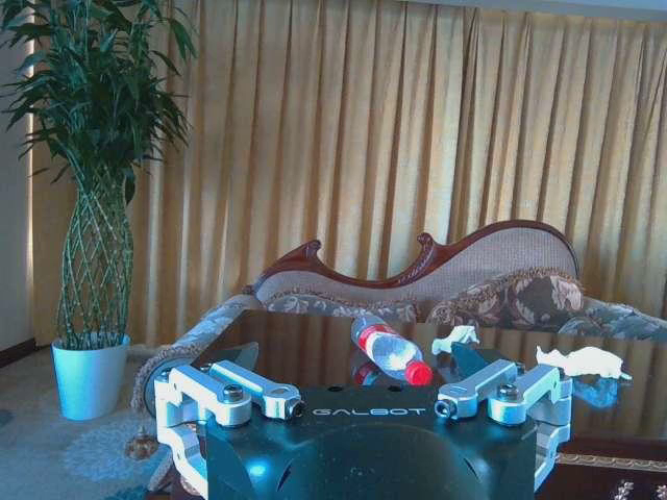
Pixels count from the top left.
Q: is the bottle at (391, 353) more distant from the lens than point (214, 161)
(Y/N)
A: N
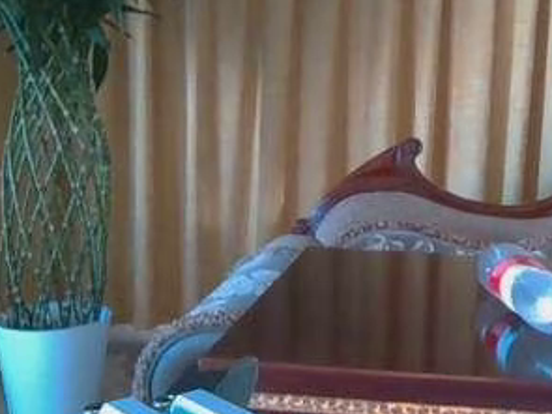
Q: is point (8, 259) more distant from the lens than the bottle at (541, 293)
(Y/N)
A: Y
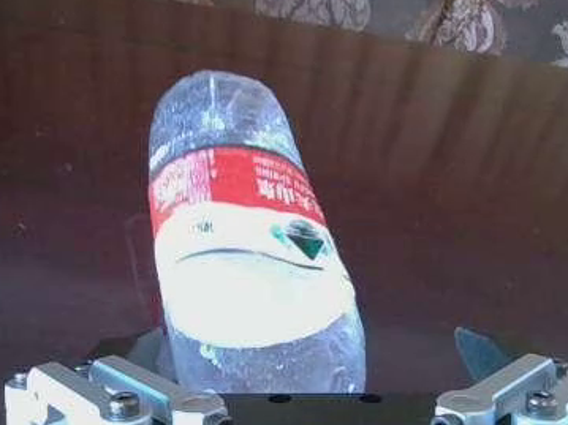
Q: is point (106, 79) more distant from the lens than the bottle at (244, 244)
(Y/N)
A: Y
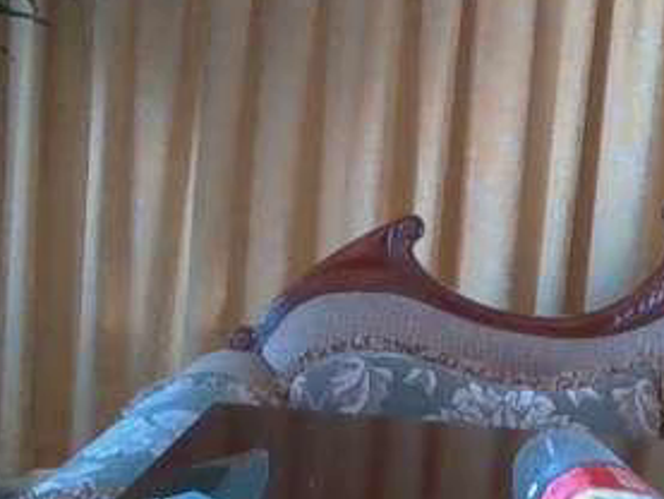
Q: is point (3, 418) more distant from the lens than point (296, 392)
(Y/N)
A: Y
